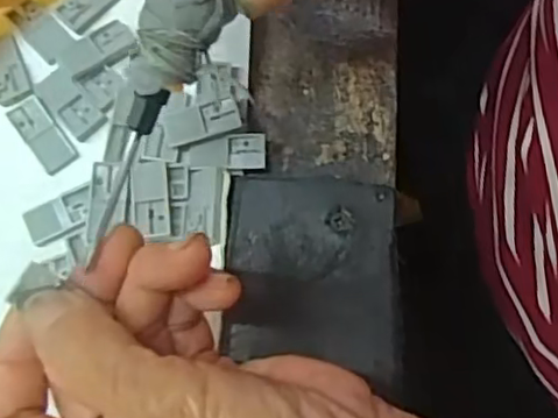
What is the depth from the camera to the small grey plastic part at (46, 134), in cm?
26.3
